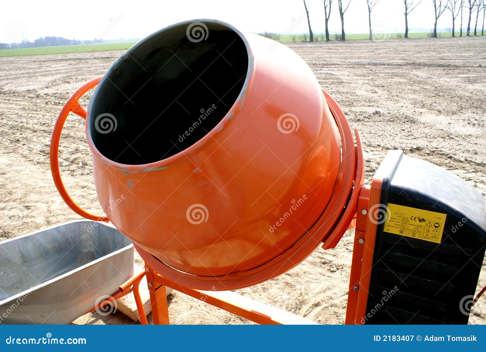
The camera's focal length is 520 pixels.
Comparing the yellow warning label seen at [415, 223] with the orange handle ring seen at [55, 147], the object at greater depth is the orange handle ring.
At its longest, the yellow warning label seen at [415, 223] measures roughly 12.3 cm.
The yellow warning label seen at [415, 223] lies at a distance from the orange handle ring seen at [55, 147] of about 86.5 cm.
